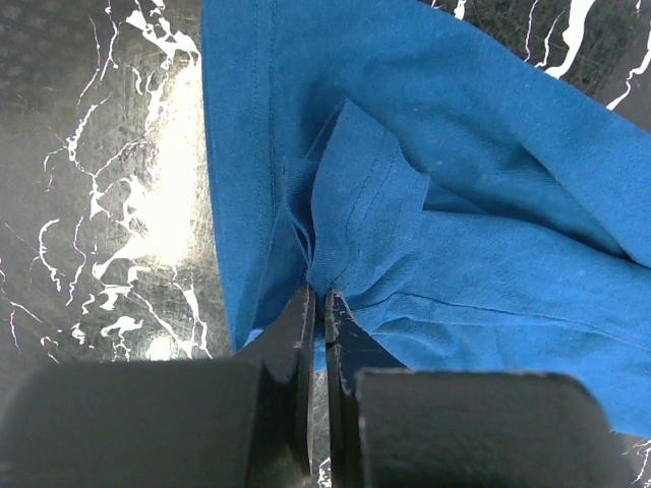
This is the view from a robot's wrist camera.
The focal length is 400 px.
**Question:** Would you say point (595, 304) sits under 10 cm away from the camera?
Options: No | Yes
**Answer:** No

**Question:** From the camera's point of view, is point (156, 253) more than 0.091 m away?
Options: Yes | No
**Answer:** Yes

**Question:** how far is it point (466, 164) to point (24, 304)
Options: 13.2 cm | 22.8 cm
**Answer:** 22.8 cm

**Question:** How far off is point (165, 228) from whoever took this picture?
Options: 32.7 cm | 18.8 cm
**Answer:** 18.8 cm

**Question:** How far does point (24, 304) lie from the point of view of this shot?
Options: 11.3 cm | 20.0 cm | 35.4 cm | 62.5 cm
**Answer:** 20.0 cm

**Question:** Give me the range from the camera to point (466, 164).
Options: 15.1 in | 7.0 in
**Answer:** 7.0 in

